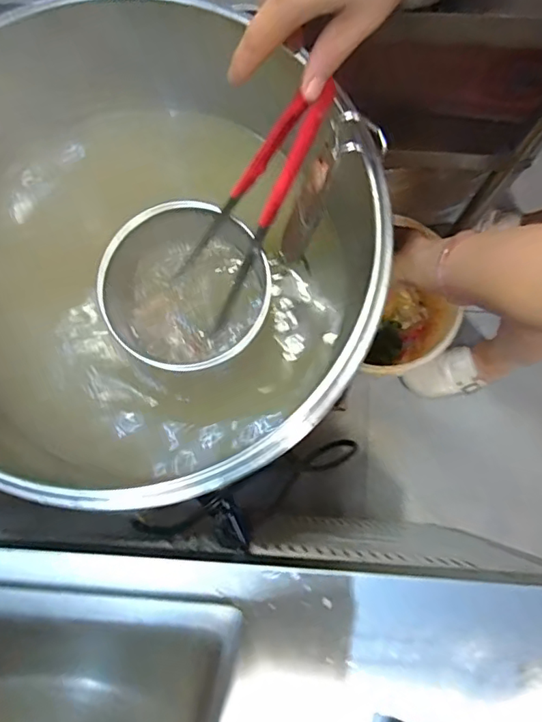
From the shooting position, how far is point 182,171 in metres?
0.615

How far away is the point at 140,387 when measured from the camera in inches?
21.86

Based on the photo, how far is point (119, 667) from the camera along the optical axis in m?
0.362

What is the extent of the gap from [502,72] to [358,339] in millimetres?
505

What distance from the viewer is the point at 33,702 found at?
1.117 feet

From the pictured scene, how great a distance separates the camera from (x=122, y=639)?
0.382m

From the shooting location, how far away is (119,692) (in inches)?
13.61

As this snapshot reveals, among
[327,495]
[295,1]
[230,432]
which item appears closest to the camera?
[295,1]

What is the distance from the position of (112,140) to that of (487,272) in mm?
422

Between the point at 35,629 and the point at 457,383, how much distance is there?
40.13 inches

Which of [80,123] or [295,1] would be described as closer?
[295,1]

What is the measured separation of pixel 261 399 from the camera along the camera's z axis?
1.798 feet

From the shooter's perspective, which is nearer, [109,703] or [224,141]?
[109,703]

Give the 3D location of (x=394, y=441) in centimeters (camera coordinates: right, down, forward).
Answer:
(28.5, 18.5, 124.5)

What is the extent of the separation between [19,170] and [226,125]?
0.748ft

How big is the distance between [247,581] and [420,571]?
0.446 ft

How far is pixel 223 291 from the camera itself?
0.570m

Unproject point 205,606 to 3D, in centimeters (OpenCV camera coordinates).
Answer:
(-4.8, 17.7, 39.0)

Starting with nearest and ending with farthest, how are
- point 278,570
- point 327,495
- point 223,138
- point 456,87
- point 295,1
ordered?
point 295,1, point 278,570, point 223,138, point 456,87, point 327,495

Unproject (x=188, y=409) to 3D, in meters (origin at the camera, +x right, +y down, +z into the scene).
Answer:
(-0.084, 0.049, 0.550)

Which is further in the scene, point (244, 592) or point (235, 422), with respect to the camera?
point (235, 422)

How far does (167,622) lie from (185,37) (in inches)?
22.22

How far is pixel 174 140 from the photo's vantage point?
1.990ft
